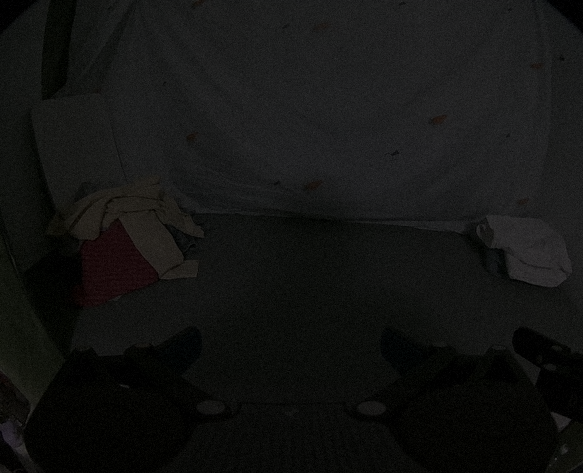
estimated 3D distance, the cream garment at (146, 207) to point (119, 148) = 47.4 cm
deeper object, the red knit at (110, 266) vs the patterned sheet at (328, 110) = the patterned sheet
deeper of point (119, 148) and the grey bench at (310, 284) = point (119, 148)
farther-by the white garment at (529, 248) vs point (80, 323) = 11.9 cm
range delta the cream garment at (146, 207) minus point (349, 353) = 16.5 cm
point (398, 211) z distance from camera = 92.9 cm
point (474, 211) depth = 87.3 cm
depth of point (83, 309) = 57.0 cm
